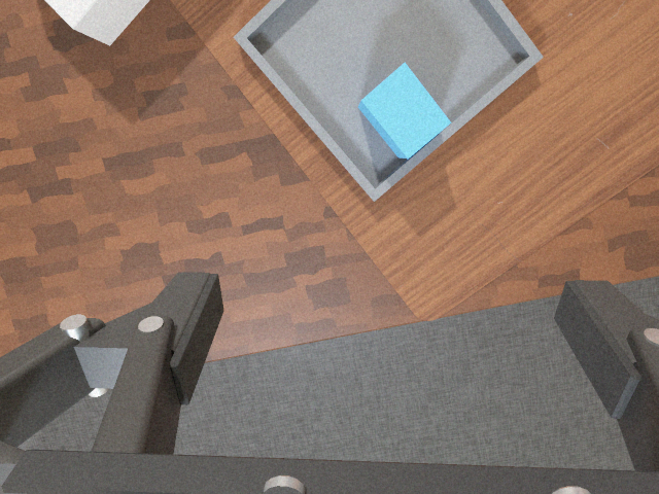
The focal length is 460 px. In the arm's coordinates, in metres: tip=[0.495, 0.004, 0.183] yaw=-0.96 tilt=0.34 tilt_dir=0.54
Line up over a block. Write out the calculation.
Block: pixel (404, 112)
Spot straight below the gripper: (352, 194)
Gap right in the picture ~ 0.030 m
Gap up in the picture ~ 0.057 m
Picture right, in the arm's axes = (cos(yaw), sin(yaw)) = (cos(-0.96), sin(-0.96)) = (0.574, -0.819)
Picture up, in the arm's axes = (-sin(yaw), cos(yaw)) = (0.819, 0.574)
Move = gap right * picture right + gap up * picture up = 0.030 * (0.574, -0.819) + 0.057 * (0.819, 0.574) = (0.064, 0.008) m
Goal = tip + move = (0.495, 0.004) + (0.064, 0.008) = (0.559, 0.012) m
Distance to move = sqrt(0.064**2 + 0.008**2) = 0.064 m
Lined up before moving (within 0.02 m)? 0.064 >= 0.02, so no
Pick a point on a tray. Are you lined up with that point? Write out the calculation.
Tray: pixel (367, 48)
Spot straight below the gripper: (352, 194)
Gap right in the picture ~ 0.009 m
Gap up in the picture ~ 0.105 m
Picture right, in the arm's axes = (cos(yaw), sin(yaw)) = (cos(-0.96), sin(-0.96)) = (0.574, -0.819)
Picture up, in the arm's axes = (-sin(yaw), cos(yaw)) = (0.819, 0.574)
Move = gap right * picture right + gap up * picture up = 0.009 * (0.574, -0.819) + 0.105 * (0.819, 0.574) = (0.091, 0.053) m
Goal = tip + move = (0.495, 0.004) + (0.091, 0.053) = (0.586, 0.057) m
Distance to move = sqrt(0.091**2 + 0.053**2) = 0.105 m
Lined up (within 0.02 m)? 0.105 >= 0.02, so no
